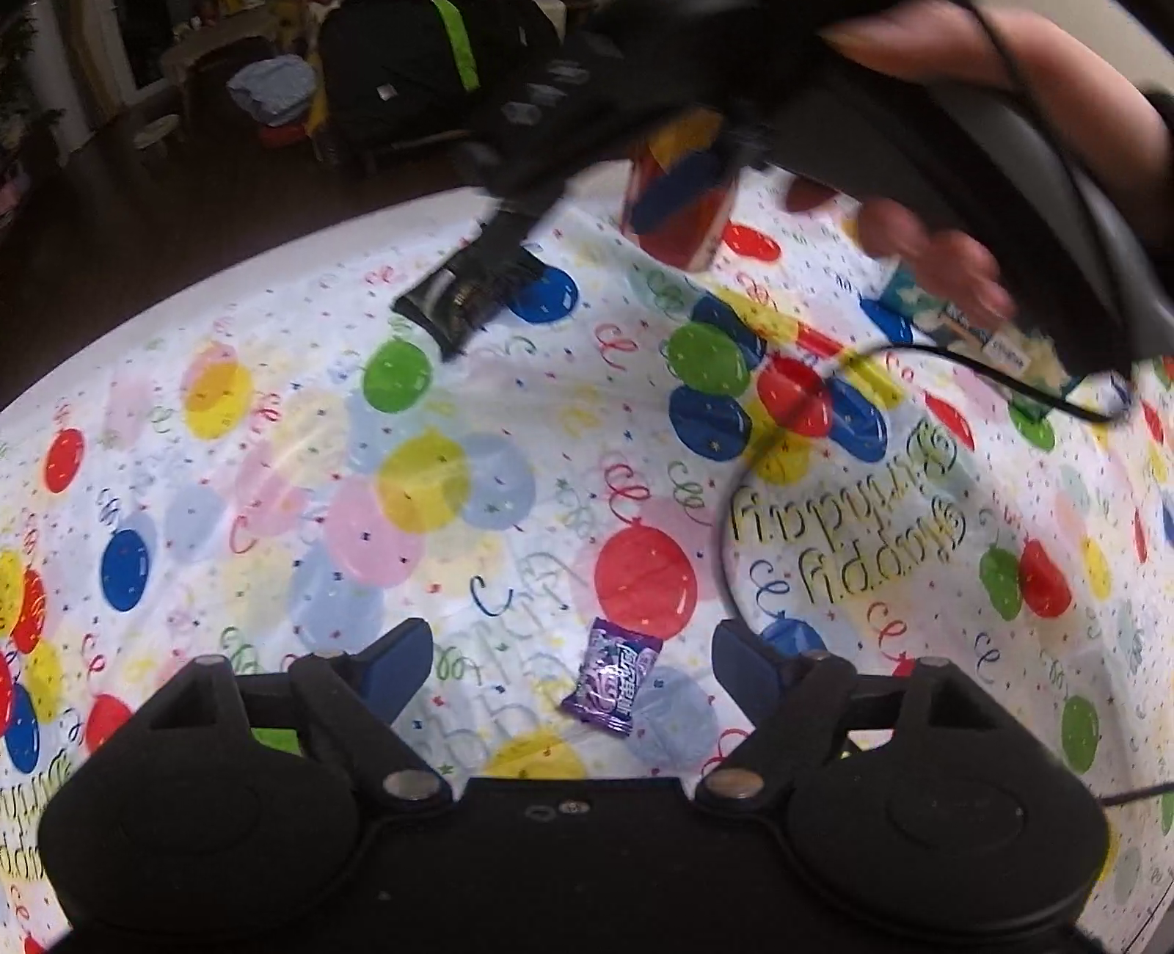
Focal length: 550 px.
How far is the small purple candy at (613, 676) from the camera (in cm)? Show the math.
True size ≈ 2.5 cm
Endpoints: (581, 665), (639, 686)
Size in pixels = √((639 - 581)² + (686 - 665)²) = 62 px
Distance = focal length × true size / size in pixels = 550 × 2.5 / 62 = 22.2 cm
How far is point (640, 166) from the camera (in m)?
0.270
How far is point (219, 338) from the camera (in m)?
0.273
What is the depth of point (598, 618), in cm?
21.9
